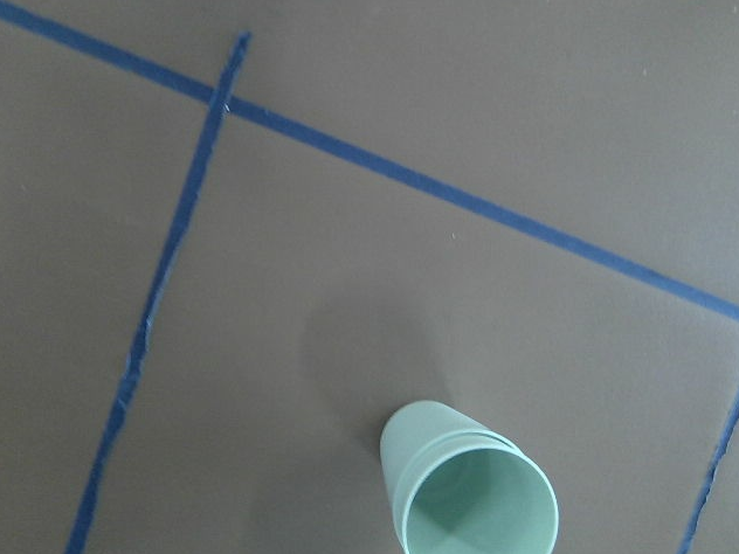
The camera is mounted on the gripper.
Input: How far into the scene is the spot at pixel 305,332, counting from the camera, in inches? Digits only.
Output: 13.5
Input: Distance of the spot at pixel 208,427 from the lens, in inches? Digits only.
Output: 13.2
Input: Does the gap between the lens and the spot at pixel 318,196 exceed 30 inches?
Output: no
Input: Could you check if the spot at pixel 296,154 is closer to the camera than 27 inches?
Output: yes
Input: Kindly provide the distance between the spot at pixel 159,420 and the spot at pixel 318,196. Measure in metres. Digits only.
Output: 0.168
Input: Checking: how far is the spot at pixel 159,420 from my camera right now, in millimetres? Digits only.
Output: 329
